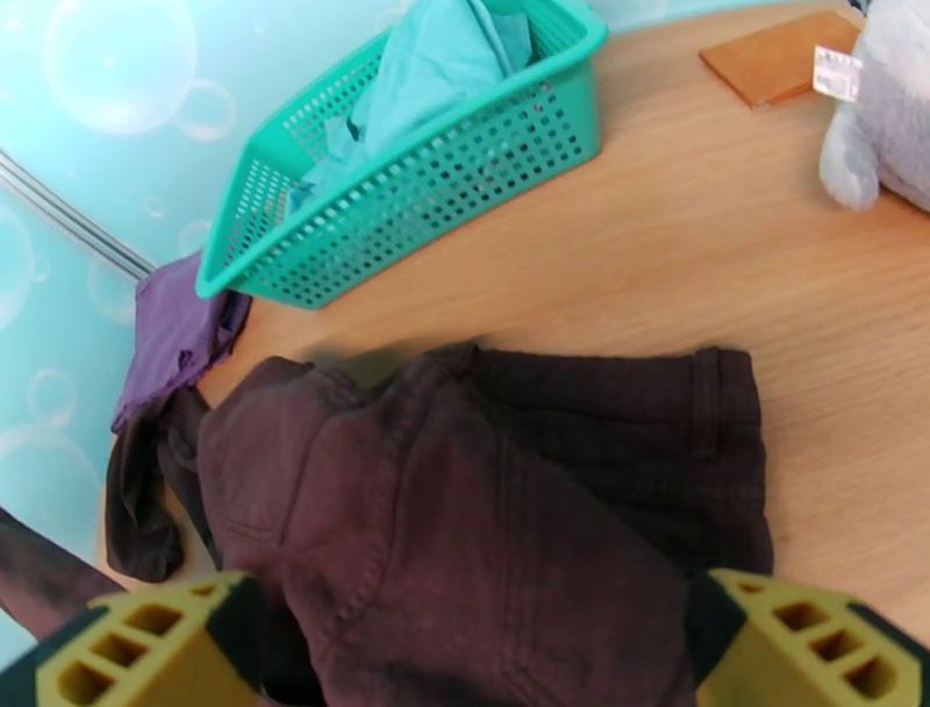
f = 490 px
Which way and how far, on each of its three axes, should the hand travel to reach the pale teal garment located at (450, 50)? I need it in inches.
left by 0.8 in; up by 5.9 in; forward by 12.1 in

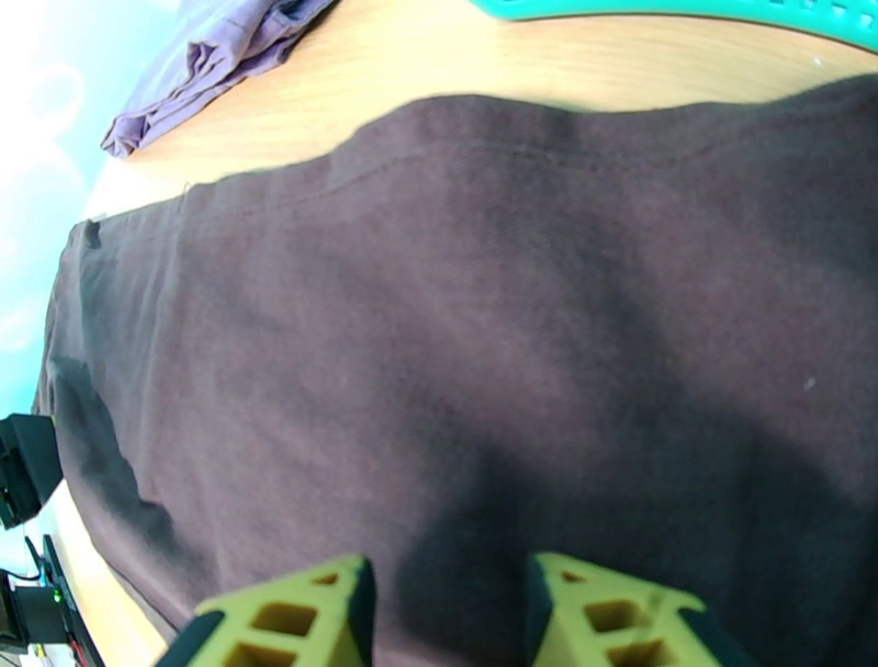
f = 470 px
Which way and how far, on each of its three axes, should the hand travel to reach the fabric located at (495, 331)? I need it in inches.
right by 0.3 in; up by 1.5 in; forward by 1.5 in

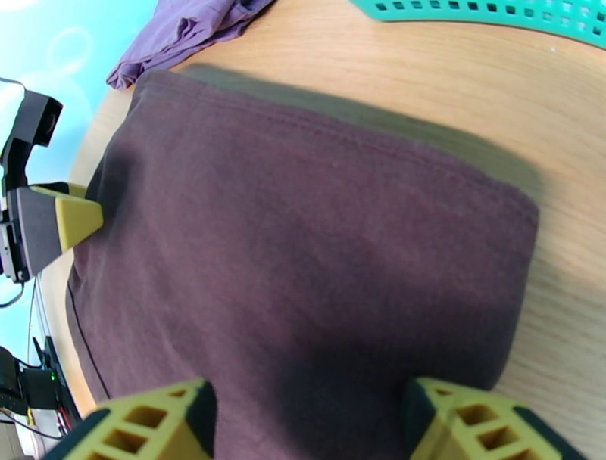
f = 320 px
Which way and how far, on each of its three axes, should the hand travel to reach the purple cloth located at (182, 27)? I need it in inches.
left by 4.8 in; up by 6.1 in; forward by 9.1 in

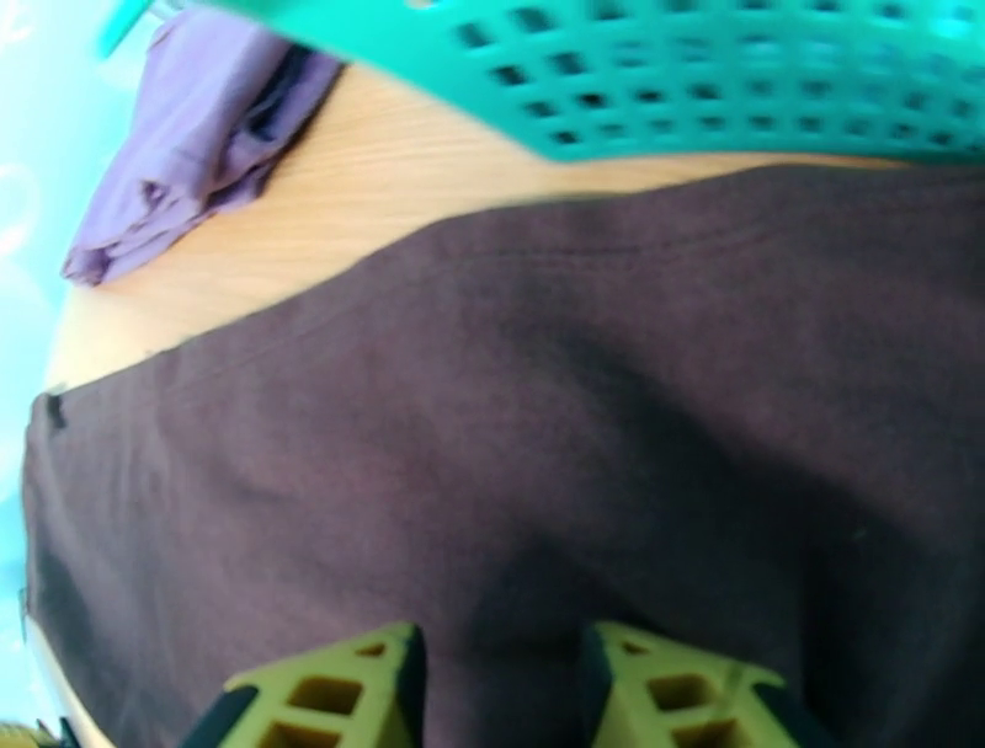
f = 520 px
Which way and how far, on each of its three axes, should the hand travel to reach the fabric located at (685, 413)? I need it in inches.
right by 1.3 in; up by 1.4 in; forward by 1.0 in

